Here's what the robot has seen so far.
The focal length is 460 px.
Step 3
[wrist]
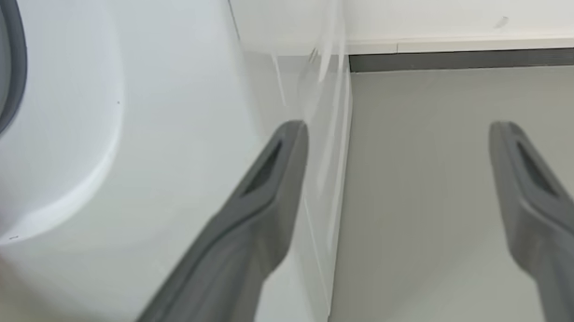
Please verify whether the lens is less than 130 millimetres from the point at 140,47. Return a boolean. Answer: False
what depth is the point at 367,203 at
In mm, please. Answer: 706 millimetres
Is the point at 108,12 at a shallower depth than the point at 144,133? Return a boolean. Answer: True
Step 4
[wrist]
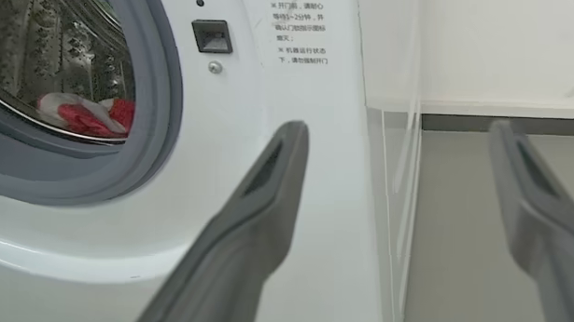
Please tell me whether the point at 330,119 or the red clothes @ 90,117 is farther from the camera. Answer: The red clothes @ 90,117
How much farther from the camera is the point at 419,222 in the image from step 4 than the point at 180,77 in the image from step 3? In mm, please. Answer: 495 millimetres
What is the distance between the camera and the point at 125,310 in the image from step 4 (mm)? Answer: 517 millimetres
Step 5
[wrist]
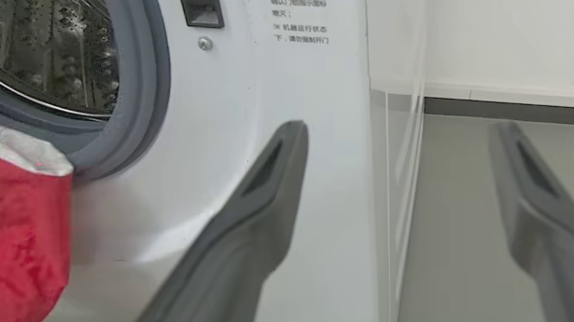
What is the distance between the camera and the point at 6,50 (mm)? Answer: 624 millimetres
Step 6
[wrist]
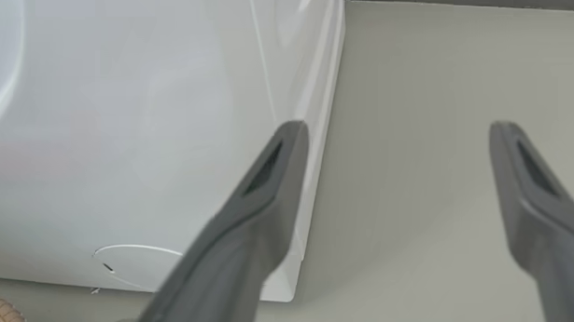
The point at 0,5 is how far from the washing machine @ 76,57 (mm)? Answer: 50 millimetres
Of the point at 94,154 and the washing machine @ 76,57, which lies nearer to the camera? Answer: The washing machine @ 76,57
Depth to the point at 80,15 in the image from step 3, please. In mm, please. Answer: 291 millimetres
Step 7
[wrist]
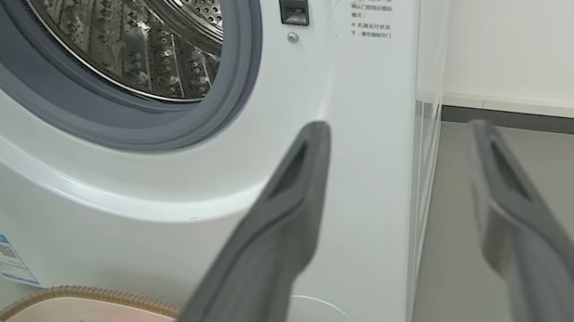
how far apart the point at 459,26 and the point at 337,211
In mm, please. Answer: 603 millimetres
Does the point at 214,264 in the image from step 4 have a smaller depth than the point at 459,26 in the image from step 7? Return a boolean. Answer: True
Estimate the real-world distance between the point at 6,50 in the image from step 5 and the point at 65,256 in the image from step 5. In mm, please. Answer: 344 millimetres
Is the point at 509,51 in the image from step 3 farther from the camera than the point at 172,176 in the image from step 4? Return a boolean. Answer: True
